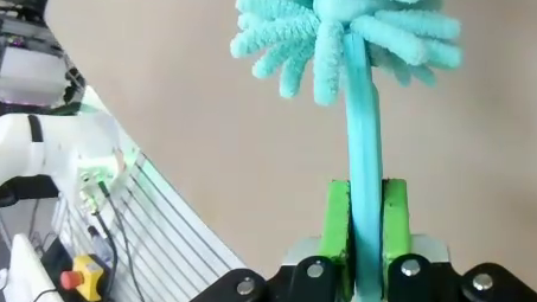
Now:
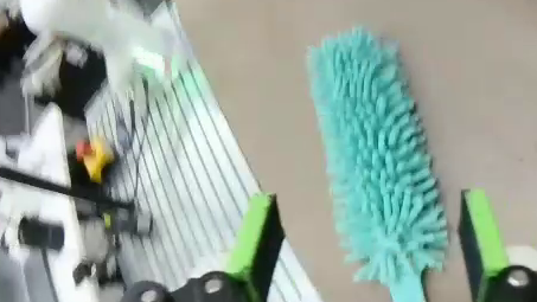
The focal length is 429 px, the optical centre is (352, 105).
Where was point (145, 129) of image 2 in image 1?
[123, 233]
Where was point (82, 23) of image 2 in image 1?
[7, 158]
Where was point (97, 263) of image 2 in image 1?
out of view
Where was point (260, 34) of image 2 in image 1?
[230, 137]
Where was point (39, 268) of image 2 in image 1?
out of view
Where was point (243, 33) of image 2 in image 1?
[206, 137]
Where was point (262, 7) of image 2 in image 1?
[218, 97]
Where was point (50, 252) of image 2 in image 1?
out of view
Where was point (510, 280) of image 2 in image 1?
on the gripper
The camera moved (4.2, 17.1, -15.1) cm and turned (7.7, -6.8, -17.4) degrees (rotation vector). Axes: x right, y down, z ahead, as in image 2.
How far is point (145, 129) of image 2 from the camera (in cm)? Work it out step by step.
Match in image 1: (123, 233)
Lens distortion: too large to triangulate
Depth by eye ≈ 92.5 cm
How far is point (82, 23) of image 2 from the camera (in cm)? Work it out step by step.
Match in image 1: (7, 158)
Lens distortion: too large to triangulate
Depth by eye ≈ 75.6 cm
